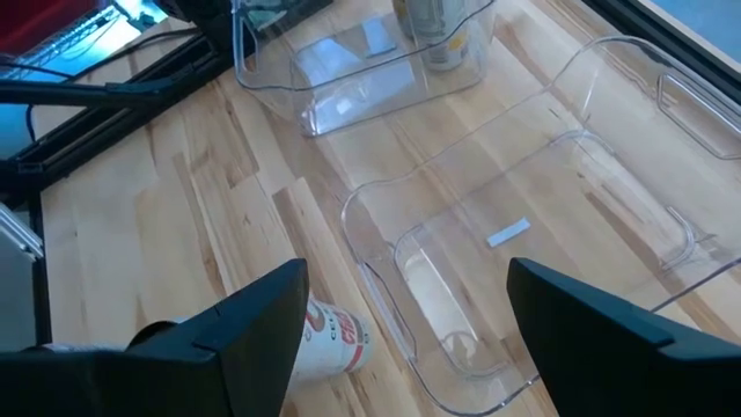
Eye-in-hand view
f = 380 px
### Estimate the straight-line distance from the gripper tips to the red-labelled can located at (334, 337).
approx 16.6 centimeters

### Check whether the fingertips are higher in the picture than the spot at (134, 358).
yes

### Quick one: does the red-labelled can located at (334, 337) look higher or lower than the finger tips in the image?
lower

